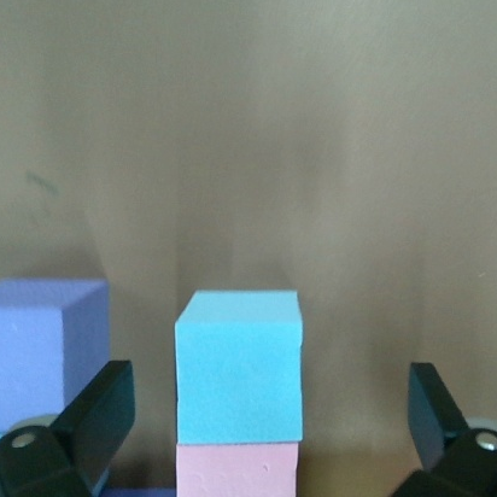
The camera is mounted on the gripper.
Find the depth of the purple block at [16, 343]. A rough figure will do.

About 21cm.

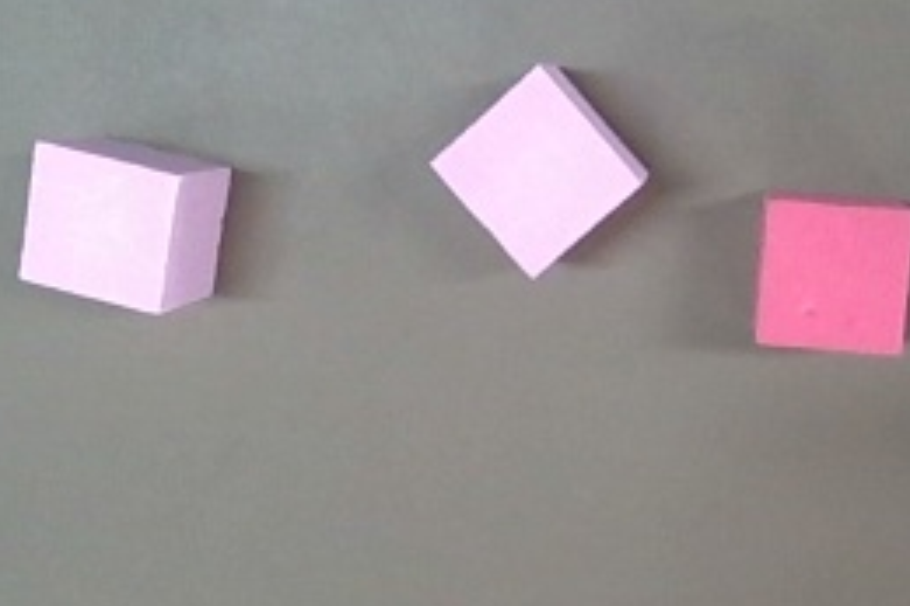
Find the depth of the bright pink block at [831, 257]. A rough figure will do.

About 55cm.

